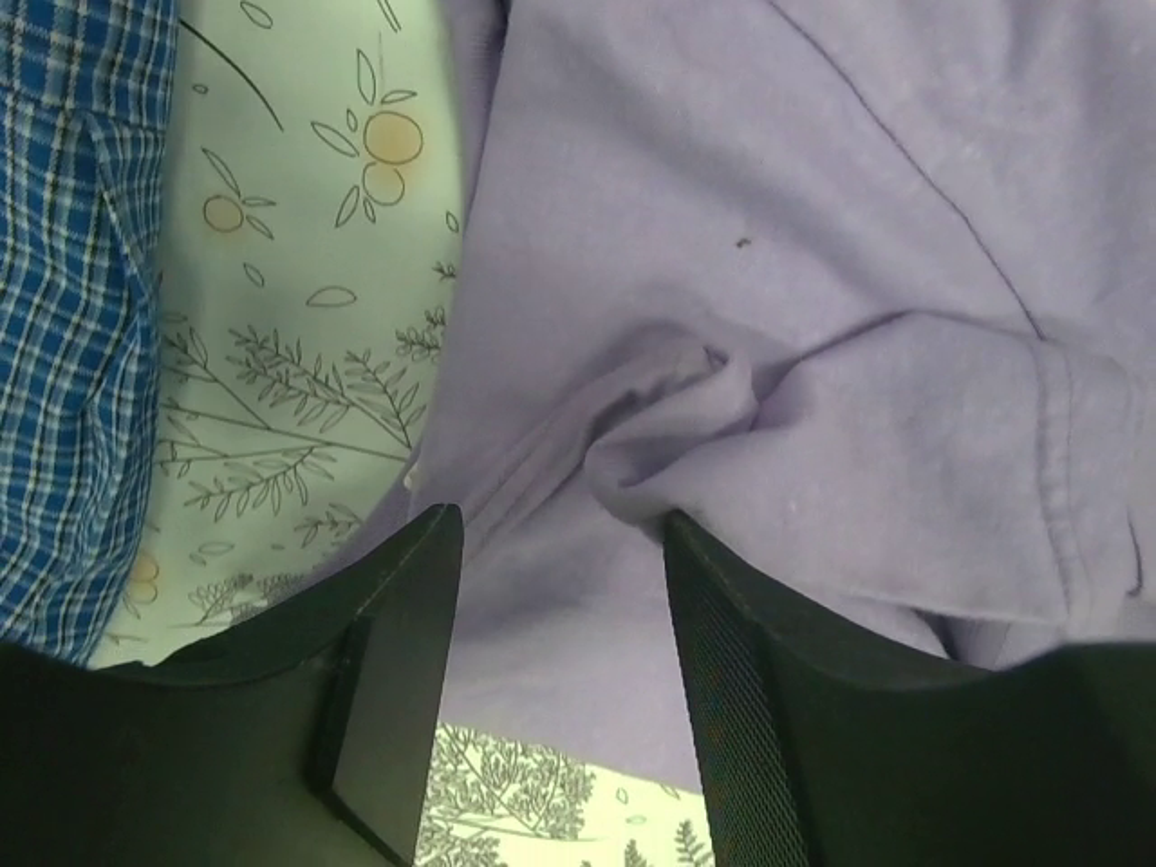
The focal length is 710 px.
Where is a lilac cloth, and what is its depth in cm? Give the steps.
Position in the image: (808, 266)
Edge pixels: (439, 392), (1144, 392)
Apparent span = 1144 - 439 = 705 px
Physical span ≈ 17.0 cm
Depth = focal length · physical span / apparent span = 710 · 17.0 / 705 = 17.1 cm
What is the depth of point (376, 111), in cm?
15.4
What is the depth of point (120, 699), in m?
0.041
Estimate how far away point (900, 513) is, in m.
0.168
